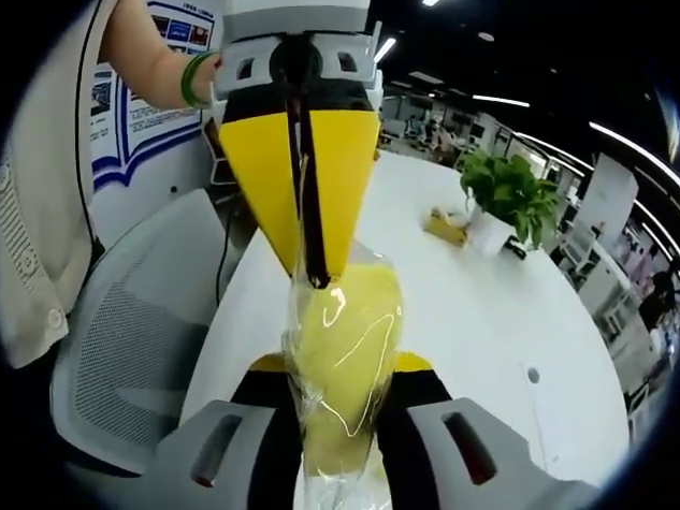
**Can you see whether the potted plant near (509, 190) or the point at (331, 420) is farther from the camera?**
the potted plant near (509, 190)

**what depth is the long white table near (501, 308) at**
about 16.9 in

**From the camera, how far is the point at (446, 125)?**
about 171.6 in

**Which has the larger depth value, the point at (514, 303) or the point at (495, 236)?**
the point at (495, 236)

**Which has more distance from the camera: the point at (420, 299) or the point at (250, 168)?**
the point at (420, 299)

